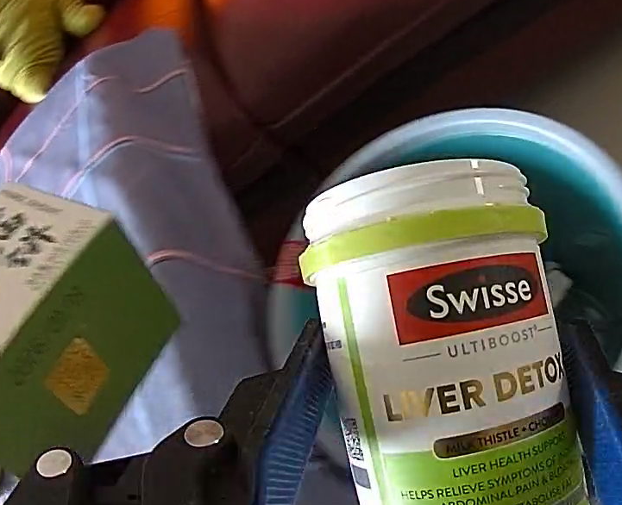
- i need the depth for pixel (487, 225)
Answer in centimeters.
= 9.4
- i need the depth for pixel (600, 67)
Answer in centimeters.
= 73.9
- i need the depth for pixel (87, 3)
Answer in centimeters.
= 86.8
